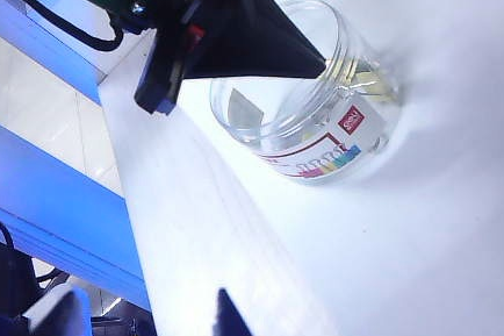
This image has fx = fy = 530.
<question>whats the distance to the box near [310, 106] from the gripper fingers
(in cm)</question>
<answer>Distance from the fingertips to the box near [310, 106]: 20.8 cm.</answer>
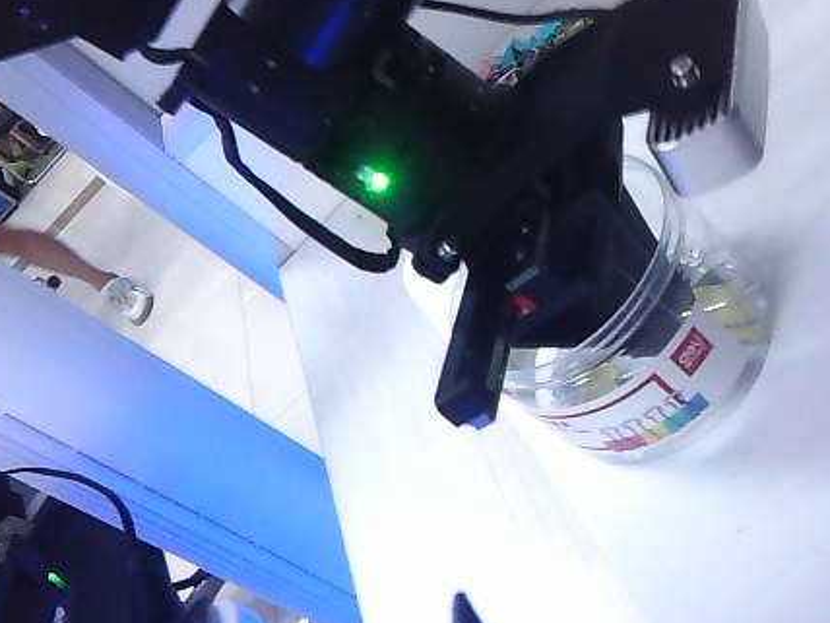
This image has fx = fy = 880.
<question>whats the distance to the clips near [720, 311] from the gripper fingers
(in cm)</question>
<answer>Distance from the fingertips to the clips near [720, 311]: 23.2 cm.</answer>
